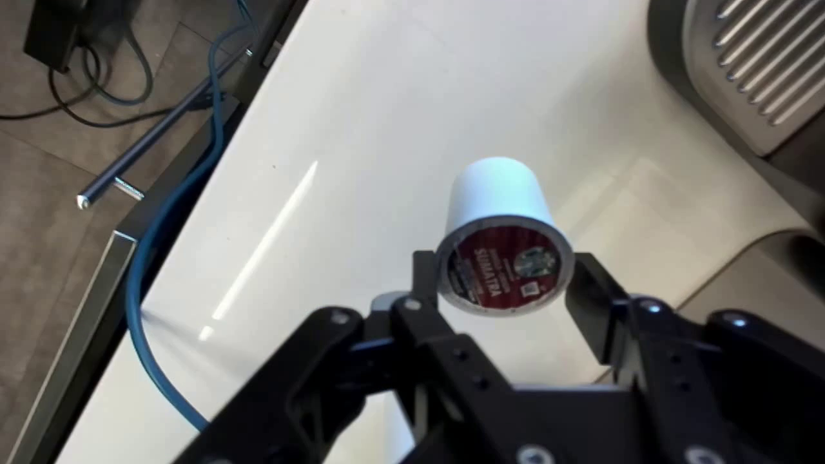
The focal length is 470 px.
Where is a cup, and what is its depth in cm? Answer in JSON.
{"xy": [505, 238], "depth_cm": 15.6}
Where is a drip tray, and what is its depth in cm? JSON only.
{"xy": [760, 71], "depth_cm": 24.9}
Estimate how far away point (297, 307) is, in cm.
35.9
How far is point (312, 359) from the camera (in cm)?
10.1
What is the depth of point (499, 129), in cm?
29.6
